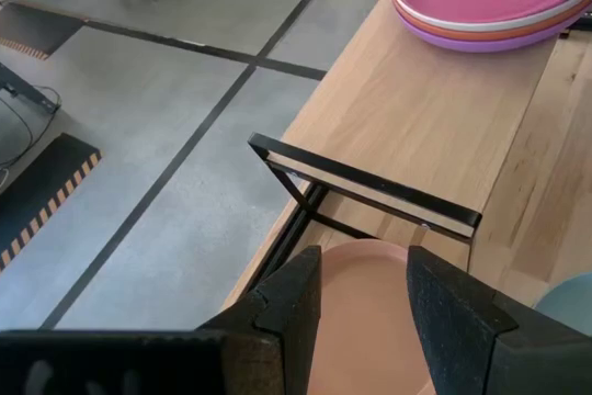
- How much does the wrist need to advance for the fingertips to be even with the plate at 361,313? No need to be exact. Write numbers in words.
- twenty-three centimetres
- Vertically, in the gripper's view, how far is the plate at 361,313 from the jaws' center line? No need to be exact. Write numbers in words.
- twenty centimetres down
